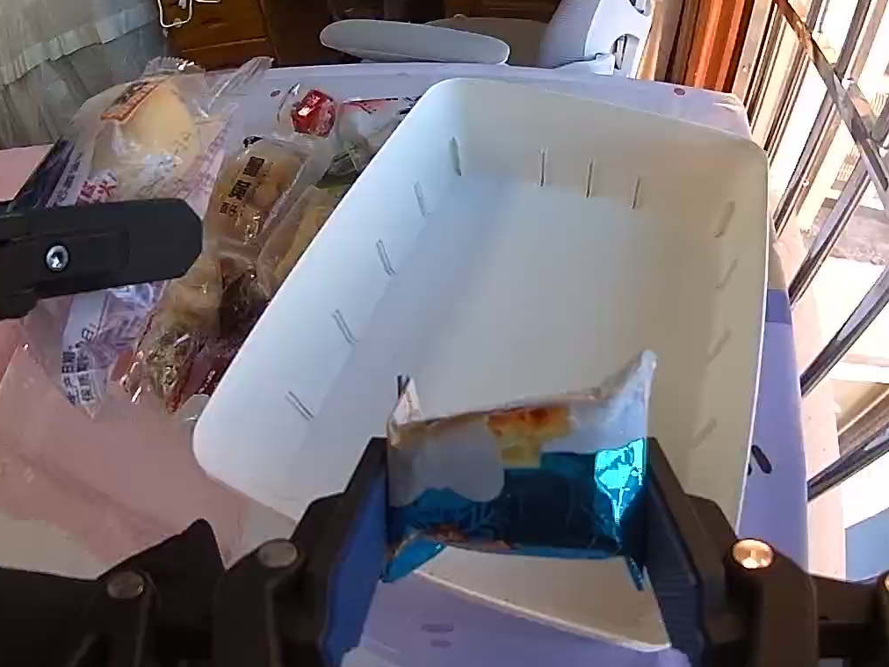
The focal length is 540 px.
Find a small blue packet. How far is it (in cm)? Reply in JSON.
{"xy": [542, 475], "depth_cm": 9.8}
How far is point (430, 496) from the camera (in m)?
0.100
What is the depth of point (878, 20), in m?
0.370
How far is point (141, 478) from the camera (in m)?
0.291
